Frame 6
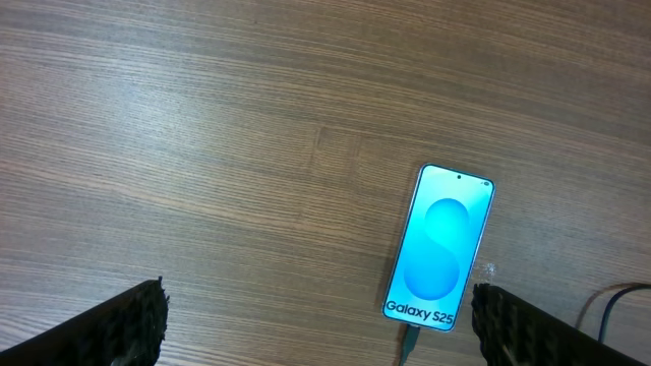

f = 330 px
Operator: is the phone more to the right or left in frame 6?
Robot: Right.
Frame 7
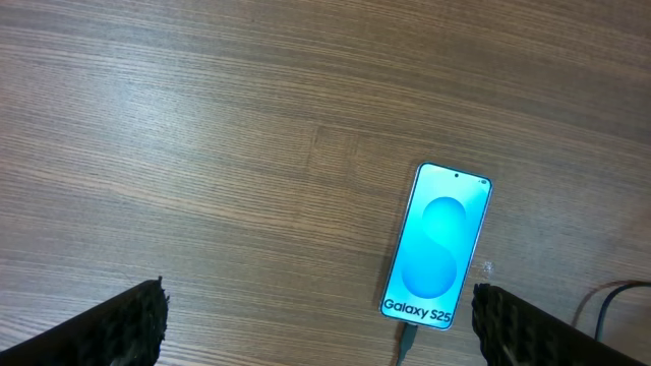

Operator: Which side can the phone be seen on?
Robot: Right.
